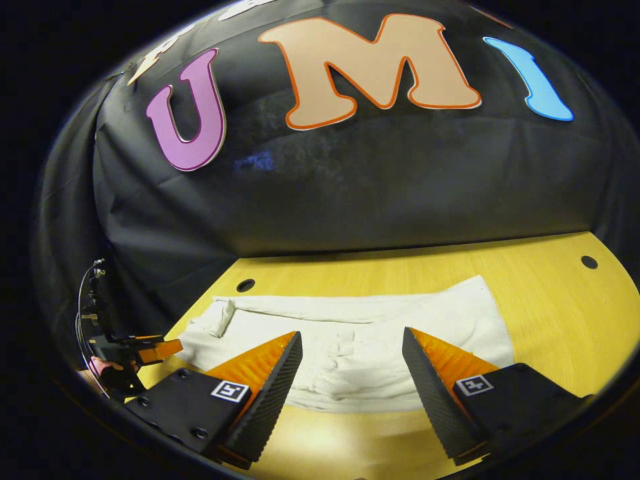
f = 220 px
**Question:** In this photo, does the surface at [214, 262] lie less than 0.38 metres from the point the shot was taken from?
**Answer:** no

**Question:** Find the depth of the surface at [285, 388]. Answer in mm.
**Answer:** 95 millimetres

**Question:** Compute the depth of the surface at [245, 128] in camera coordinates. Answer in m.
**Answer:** 0.359 metres

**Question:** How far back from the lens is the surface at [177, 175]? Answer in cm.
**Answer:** 45.2 centimetres

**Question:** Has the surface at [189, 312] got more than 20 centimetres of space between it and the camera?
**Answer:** yes

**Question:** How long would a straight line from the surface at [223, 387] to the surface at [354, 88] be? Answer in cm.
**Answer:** 43.6 centimetres

